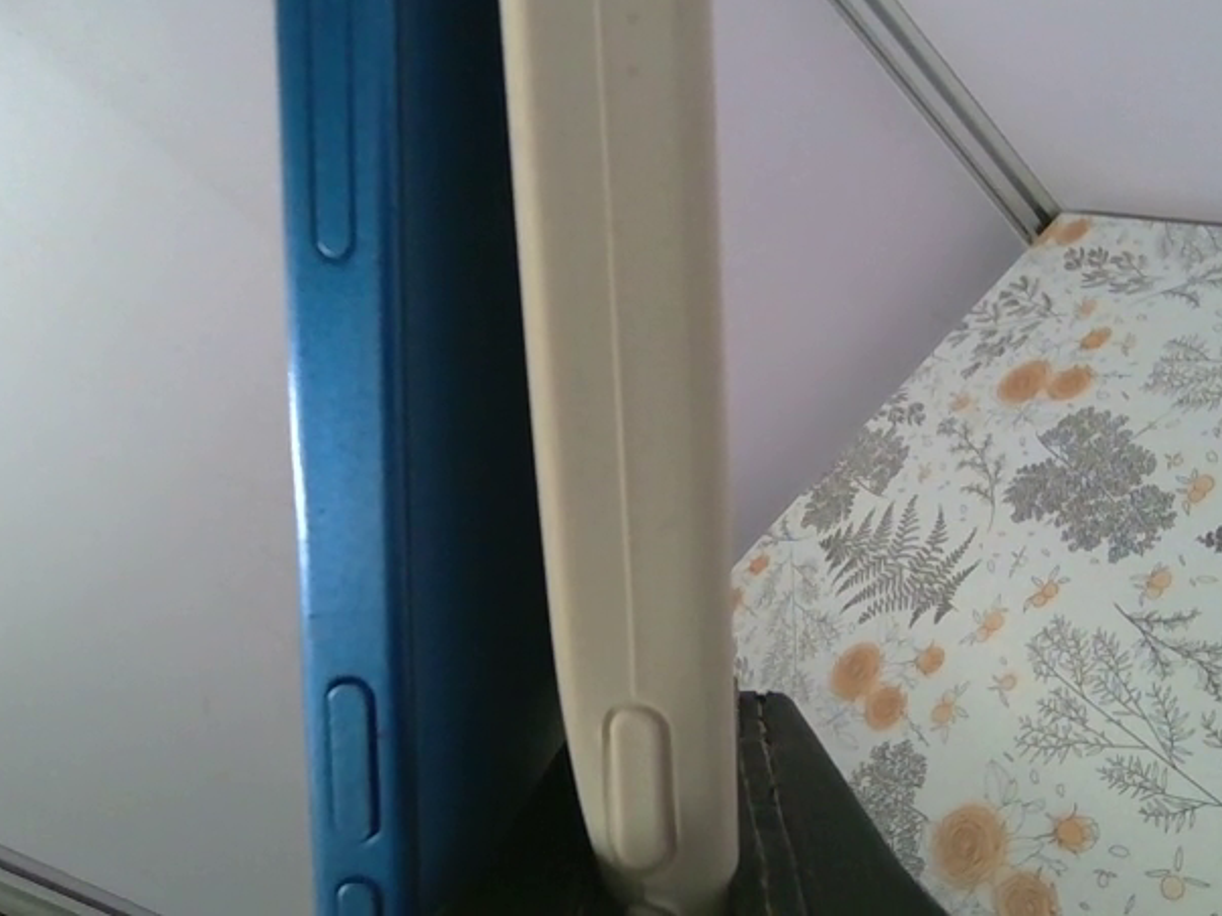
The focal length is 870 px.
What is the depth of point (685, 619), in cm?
5.3
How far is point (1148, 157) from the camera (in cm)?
59.3
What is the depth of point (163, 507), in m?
0.687
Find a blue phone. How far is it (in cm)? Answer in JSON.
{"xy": [432, 718], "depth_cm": 6.4}
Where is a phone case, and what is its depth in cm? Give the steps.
Position in the image: (606, 5)
Endpoints: (536, 432), (723, 424)
Apparent size = sqrt((723 - 536)**2 + (432 - 424)**2) = 187 px
True size ~ 1.1 cm
Distance = focal length * true size / apparent size = 870 * 1.1 / 187 = 5.1 cm
